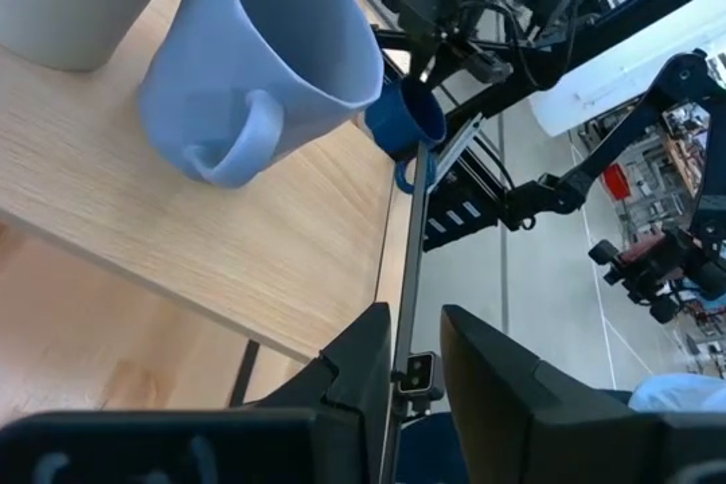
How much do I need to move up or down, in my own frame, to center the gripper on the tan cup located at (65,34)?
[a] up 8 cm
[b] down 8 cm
[a]
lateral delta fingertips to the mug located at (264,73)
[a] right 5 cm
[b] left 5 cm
[b]
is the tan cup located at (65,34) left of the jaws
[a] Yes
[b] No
[a]
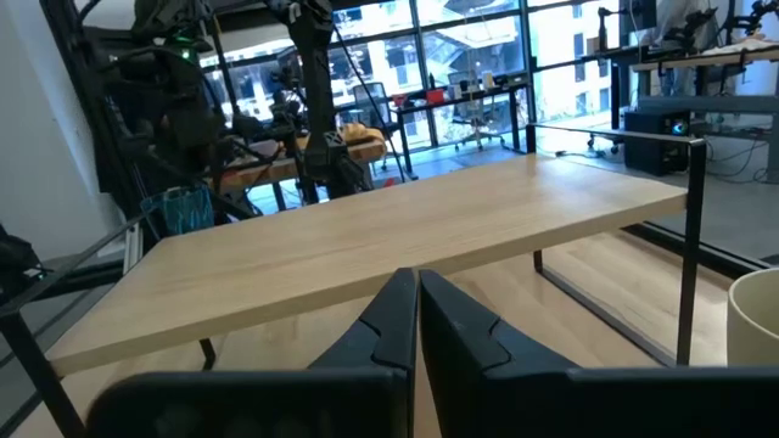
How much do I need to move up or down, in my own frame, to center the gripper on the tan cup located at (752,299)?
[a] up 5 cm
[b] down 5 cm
[b]
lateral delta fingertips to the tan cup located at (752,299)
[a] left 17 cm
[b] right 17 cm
[b]
